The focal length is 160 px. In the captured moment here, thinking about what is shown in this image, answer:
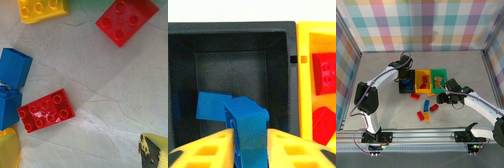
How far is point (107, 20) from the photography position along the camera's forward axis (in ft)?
0.460

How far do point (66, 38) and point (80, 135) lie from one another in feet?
0.365

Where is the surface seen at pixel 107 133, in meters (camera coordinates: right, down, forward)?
(0.026, 0.054, 0.180)

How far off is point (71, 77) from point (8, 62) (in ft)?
0.242

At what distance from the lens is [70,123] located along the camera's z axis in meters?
0.190

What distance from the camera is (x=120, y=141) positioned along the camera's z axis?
17.8cm

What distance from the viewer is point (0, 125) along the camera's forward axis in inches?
6.98

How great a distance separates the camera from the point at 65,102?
16.7cm

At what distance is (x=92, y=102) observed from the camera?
0.587ft

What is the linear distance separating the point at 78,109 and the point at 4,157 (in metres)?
0.114

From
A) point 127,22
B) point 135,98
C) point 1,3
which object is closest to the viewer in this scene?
point 127,22

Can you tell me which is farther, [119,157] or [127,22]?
[119,157]

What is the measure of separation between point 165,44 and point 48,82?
12.7cm

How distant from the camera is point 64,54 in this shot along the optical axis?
178mm

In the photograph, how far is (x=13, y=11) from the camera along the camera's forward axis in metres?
0.185

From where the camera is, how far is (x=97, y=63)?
17.0cm

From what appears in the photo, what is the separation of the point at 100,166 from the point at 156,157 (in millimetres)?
130

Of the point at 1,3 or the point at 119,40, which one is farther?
the point at 1,3

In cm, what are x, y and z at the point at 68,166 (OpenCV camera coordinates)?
(-1.9, 10.2, 20.0)

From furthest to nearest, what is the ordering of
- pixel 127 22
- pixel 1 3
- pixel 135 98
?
pixel 1 3 > pixel 135 98 > pixel 127 22

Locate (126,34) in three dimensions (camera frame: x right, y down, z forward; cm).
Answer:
(3.6, -4.2, 13.9)

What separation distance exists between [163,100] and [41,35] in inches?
5.68
